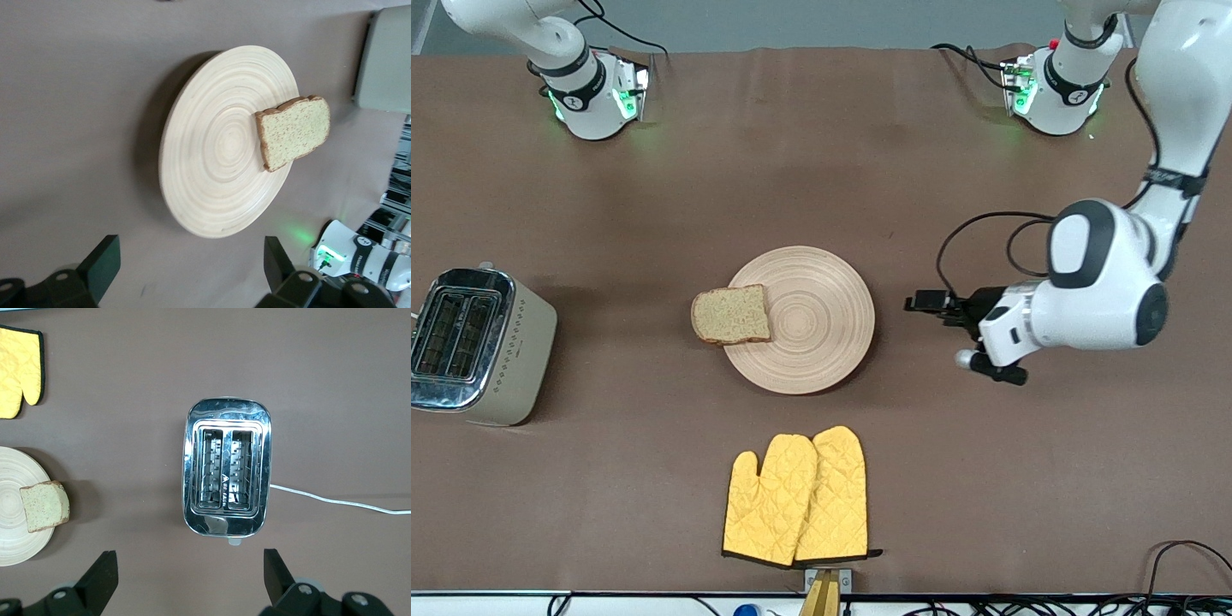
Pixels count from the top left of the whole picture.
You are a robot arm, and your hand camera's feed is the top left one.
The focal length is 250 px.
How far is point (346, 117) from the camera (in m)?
0.720
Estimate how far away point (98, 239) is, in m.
0.317
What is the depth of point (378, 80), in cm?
63.7
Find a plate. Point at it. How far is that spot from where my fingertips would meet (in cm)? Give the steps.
Where the fingertips would meet: at (191, 251), depth ≈ 16.4 cm
Plate: at (211, 160), depth ≈ 38.4 cm
Forward = object depth − fingertip depth = 38.4 − 16.4 = 22.0 cm
Right of the fingertips ≈ 1.7 cm
Down from the fingertips ≈ -5.6 cm
Total distance = √(forward² + right² + down²) = √(22.0² + 1.7² + (-5.6)²) = 22.8 cm
